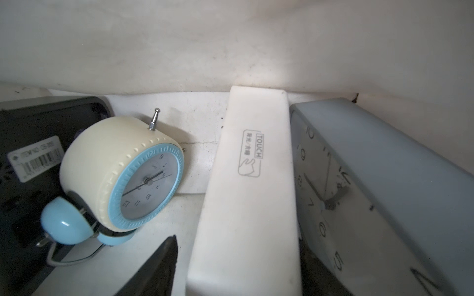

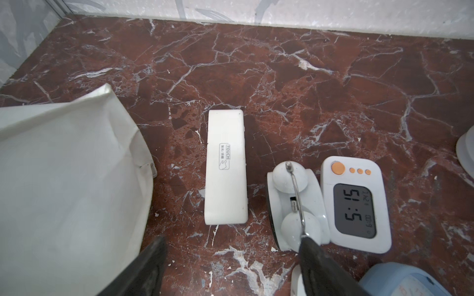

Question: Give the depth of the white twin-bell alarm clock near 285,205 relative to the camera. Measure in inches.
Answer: 6.4

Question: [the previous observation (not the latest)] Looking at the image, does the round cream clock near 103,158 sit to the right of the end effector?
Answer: No

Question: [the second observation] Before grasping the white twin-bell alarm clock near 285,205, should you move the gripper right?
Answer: Yes

